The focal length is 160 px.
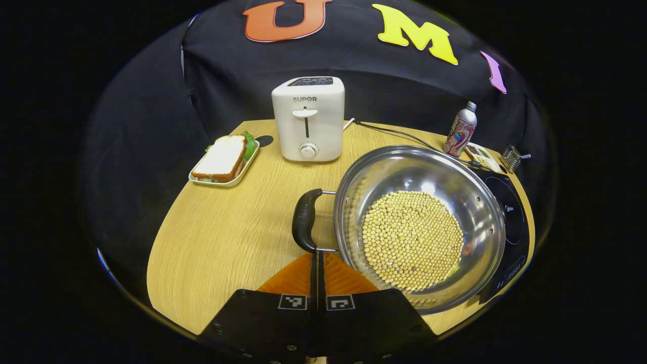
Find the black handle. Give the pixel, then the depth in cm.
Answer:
(305, 220), 15.0 cm

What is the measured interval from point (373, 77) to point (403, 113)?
0.584 feet

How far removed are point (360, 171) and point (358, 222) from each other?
76 millimetres

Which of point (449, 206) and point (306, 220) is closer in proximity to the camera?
point (306, 220)

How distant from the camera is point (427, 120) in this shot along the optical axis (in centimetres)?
46.2

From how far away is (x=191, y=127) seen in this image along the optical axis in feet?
1.345

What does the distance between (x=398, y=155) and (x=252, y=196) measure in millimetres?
240

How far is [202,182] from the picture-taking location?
247mm

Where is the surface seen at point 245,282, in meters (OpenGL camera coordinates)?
(-0.096, -0.139, -0.150)

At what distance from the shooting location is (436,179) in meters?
0.226

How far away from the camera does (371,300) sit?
0.199 feet

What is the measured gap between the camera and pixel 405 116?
474 millimetres

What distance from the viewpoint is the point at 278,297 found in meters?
0.064

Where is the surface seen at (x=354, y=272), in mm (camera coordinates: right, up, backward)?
(23, -73, -101)

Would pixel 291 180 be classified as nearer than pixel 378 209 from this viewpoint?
No

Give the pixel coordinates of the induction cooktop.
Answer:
(511, 223)

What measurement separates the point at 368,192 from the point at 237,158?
233 mm

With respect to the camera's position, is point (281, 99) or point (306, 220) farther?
point (281, 99)

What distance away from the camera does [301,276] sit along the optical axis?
0.319 ft
